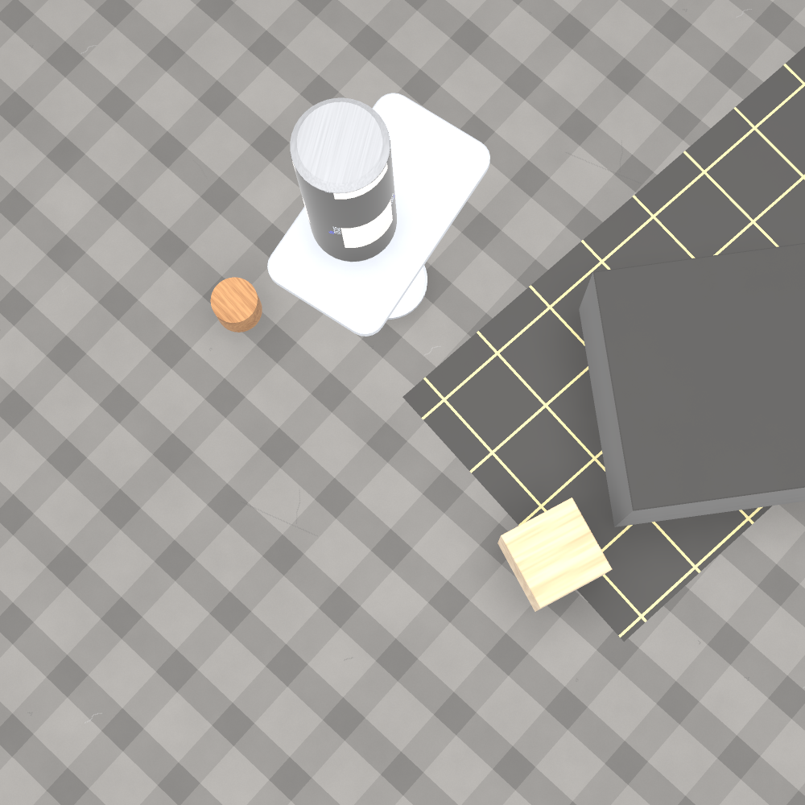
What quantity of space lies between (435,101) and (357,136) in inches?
12.98

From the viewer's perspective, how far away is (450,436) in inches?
40.33

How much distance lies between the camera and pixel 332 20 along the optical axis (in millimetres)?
1088

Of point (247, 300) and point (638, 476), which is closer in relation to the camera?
point (638, 476)

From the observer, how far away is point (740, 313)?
0.936 metres

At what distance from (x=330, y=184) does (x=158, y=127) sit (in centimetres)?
36.3

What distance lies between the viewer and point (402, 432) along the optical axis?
3.366 feet

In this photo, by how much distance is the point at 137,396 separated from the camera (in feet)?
3.398

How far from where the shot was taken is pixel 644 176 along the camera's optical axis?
1058 mm

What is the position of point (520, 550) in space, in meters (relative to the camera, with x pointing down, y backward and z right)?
(0.098, -0.954, 0.078)

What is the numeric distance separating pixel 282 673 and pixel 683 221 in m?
0.433

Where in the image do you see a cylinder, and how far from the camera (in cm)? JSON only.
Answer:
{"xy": [236, 304], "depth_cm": 101.8}

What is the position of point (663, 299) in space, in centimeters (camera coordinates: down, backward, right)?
(-6.7, -93.9, 17.0)

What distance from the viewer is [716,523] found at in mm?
1008

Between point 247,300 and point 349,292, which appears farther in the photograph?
point 247,300

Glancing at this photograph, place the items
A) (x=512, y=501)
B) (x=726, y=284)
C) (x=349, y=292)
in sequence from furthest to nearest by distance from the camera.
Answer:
(x=512, y=501)
(x=726, y=284)
(x=349, y=292)

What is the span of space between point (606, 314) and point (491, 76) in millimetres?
240

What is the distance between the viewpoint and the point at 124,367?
3.412 feet
